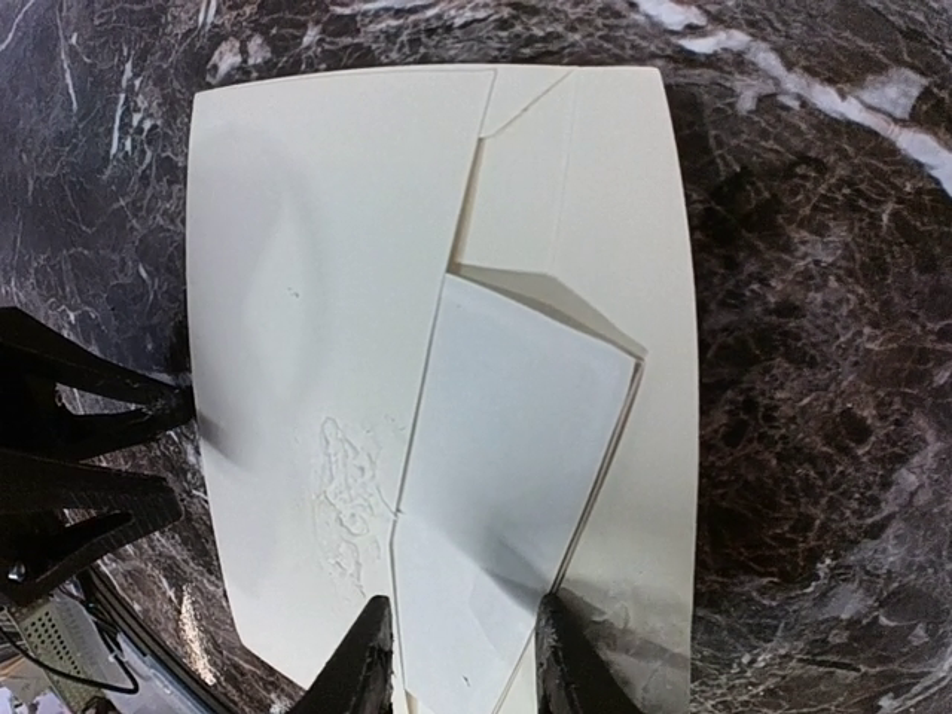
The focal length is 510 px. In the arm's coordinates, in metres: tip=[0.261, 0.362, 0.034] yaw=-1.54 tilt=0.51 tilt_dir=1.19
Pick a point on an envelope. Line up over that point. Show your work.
Envelope: at (348, 189)
Where the gripper would land: (500, 569)
Gap right in the image ≈ -0.037 m
Gap up in the image ≈ 0.083 m
Image right, in the arm's axes = (cos(yaw), sin(yaw)) = (cos(-1.54), sin(-1.54)) = (0.031, -1.000)
Image up, in the arm's axes = (-sin(yaw), cos(yaw)) = (1.000, 0.031)
Move = gap right × image right + gap up × image up = -0.037 × (0.031, -1.000) + 0.083 × (1.000, 0.031) = (0.082, 0.040) m
Target = tip + move = (0.261, 0.362) + (0.082, 0.040) = (0.343, 0.402) m
Distance to move = √(0.082² + 0.040²) = 0.091 m
Lined up already (within 0.02 m)? 0.091 ≥ 0.02, so no
